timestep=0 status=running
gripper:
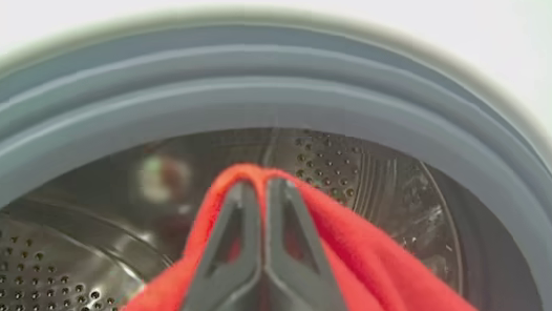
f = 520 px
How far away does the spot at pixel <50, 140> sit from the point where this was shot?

Roughly 14.7 cm.

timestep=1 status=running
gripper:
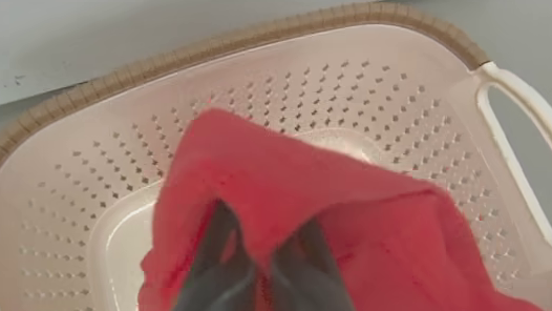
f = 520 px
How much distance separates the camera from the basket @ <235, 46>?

That's 28.6 cm.

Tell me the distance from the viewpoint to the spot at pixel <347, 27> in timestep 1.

I'd say 29.5 cm.

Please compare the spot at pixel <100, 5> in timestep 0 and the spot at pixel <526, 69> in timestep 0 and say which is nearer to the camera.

It's the spot at pixel <100, 5> in timestep 0.

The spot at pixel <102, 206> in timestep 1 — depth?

It's 37.1 cm away.

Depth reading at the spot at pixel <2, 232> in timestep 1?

I'd say 26.0 cm.

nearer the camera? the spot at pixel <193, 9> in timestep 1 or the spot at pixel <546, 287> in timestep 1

The spot at pixel <546, 287> in timestep 1.

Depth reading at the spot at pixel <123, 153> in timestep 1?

Somewhere near 33.7 cm.

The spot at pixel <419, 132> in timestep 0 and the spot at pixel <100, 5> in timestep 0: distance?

The distance is about 10.8 cm.

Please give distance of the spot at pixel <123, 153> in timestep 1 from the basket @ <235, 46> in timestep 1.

Looks like 11.0 cm.

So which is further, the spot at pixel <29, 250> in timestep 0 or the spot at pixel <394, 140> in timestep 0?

That would be the spot at pixel <29, 250> in timestep 0.

